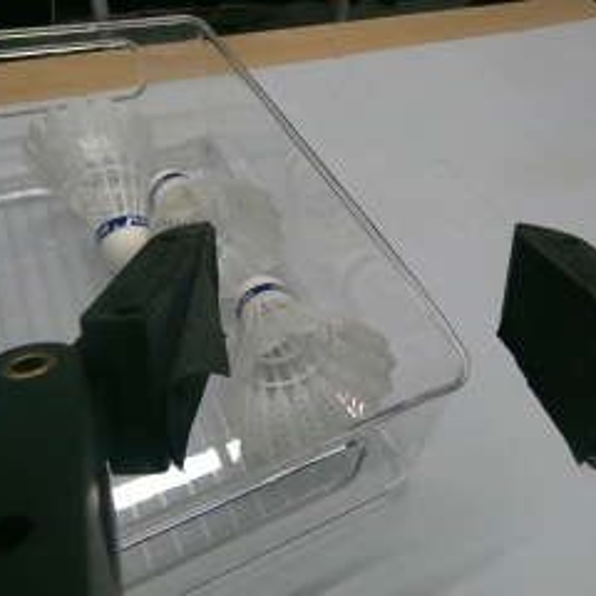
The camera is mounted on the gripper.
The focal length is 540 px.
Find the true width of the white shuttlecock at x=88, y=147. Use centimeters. 6.5cm
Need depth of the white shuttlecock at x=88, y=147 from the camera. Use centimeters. It's roughly 25.0cm from the lens.
